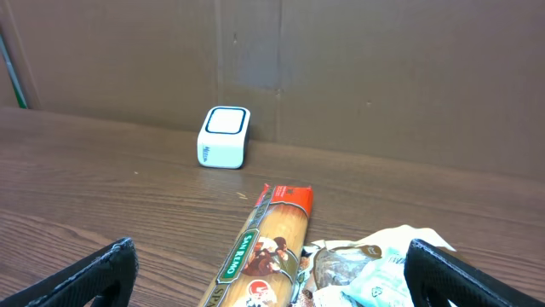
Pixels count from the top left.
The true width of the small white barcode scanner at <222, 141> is 0.094 metres.
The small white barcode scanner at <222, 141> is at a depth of 0.520 metres.
